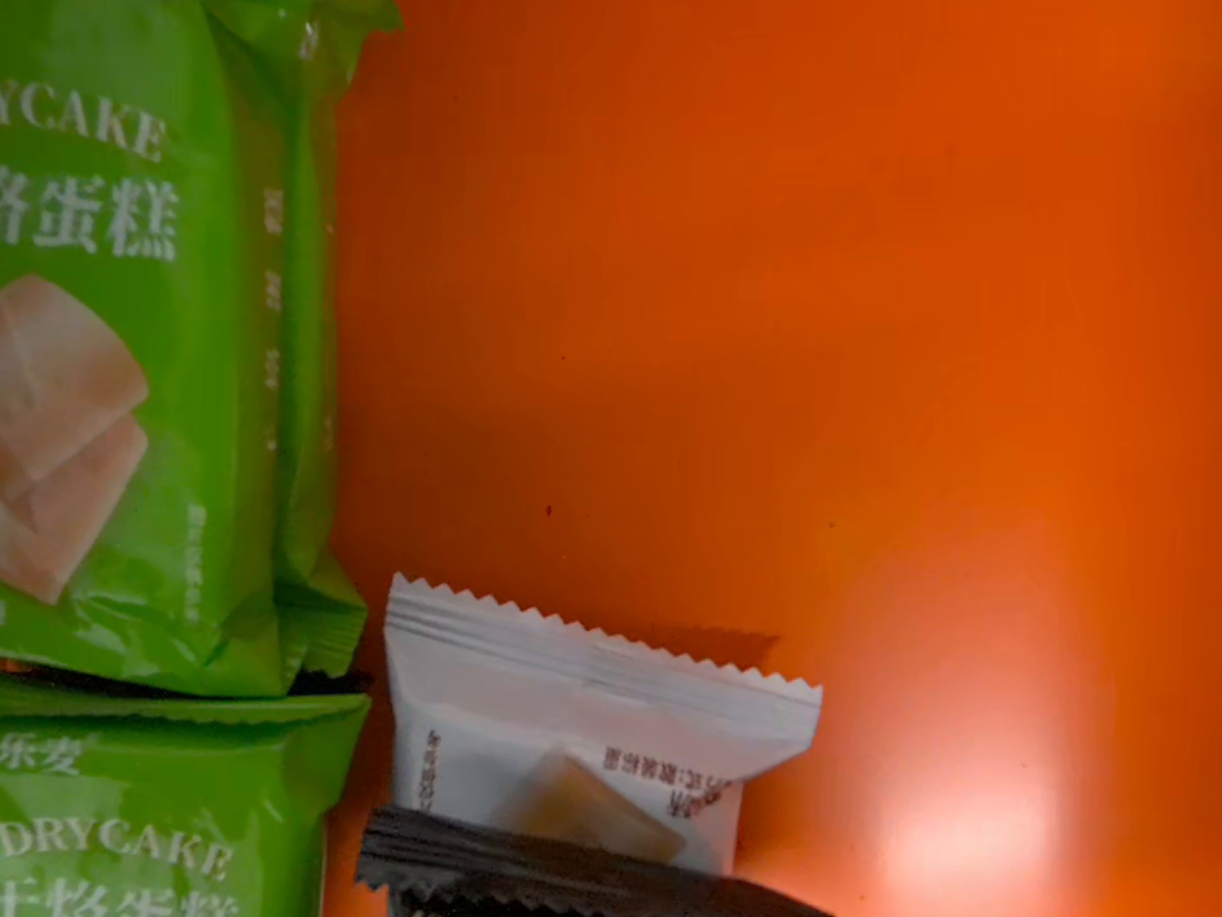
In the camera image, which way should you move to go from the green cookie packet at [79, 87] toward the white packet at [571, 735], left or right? right
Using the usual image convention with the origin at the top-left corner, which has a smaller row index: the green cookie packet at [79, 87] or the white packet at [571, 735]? the green cookie packet
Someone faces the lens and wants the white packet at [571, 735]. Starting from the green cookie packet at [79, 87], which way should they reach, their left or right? left
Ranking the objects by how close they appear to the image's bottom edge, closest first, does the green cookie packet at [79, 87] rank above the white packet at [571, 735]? no
